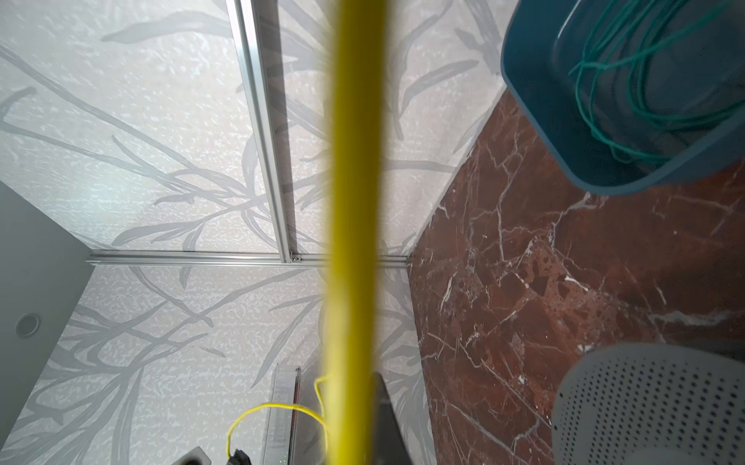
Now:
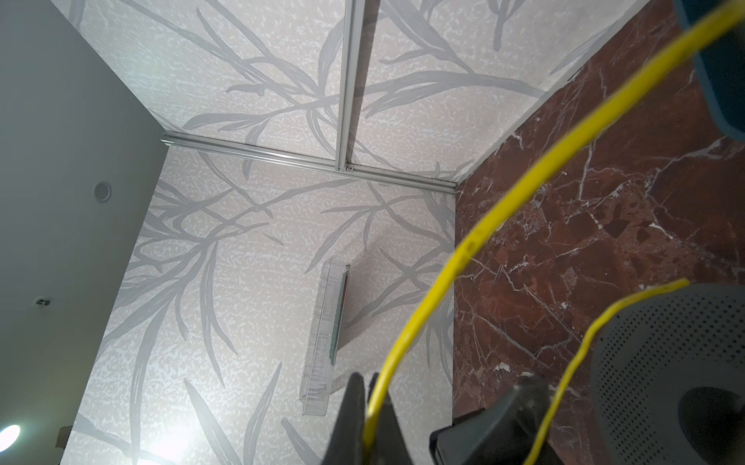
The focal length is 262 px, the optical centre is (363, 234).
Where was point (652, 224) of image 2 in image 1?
[567, 278]
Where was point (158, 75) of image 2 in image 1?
[78, 198]
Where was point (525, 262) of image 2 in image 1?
[476, 332]
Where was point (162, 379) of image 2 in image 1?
out of view
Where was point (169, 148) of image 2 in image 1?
[95, 267]
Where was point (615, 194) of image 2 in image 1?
[529, 251]
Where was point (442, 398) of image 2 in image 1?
out of view
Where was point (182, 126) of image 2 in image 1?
[110, 243]
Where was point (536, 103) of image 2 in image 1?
[450, 177]
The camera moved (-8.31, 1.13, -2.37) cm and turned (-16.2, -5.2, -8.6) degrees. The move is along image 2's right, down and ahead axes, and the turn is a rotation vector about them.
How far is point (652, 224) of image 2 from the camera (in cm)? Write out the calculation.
Same point in image 1: (567, 278)
Lens distortion: small
Without the rotation = (567, 278) rotated by (16.2, 5.2, 8.6) degrees = (598, 238)
Parallax in x = 598 − 652 = -54 px
Pixels from centre = 598 − 363 = 235 px
Depth = (focal length × move right − pixels from centre × move ahead) / parallax = (262 × (-8.31) − 235 × (-2.37)) / (-54) = (-2177.22 − (-556.95)) / (-54) = -1620.27 / (-54) = 30.0 cm
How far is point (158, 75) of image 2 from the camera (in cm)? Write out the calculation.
Same point in image 1: (78, 198)
Lens distortion: small, but non-square pixels can throw off triangulation
Depth ≈ 61.9 cm
